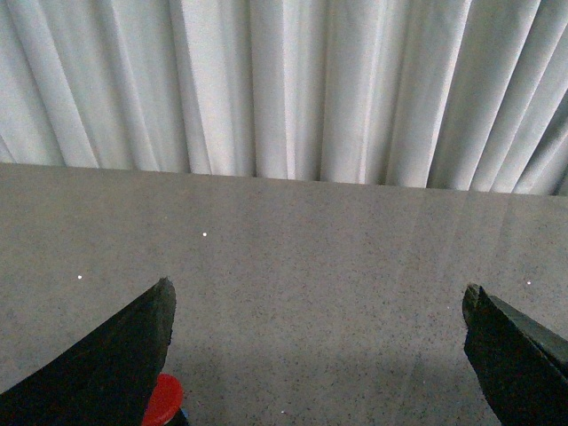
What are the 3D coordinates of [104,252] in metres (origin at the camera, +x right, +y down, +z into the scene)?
(-0.261, 0.050, 0.513)

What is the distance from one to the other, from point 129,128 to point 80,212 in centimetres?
18.9

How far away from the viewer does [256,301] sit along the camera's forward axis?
429 mm

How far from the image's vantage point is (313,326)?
1.298 feet

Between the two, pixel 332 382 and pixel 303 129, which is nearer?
pixel 332 382

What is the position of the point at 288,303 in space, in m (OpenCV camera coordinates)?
(0.006, 0.103, 0.426)

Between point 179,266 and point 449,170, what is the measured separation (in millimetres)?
524

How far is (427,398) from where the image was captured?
0.322 m

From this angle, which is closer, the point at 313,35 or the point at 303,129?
the point at 313,35

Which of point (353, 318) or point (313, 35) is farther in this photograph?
point (313, 35)

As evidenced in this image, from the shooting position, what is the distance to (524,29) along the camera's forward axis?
500 millimetres

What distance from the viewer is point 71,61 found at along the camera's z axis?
0.622 meters

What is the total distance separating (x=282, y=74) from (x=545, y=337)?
1.883ft

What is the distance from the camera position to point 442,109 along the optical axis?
1.954ft

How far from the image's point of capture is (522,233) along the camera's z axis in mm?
568

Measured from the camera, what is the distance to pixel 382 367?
350 millimetres

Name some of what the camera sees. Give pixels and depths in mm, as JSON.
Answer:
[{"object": "grey speckled stone-like tabletop", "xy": [294, 257], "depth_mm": 504}]

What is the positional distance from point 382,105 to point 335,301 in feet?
1.272
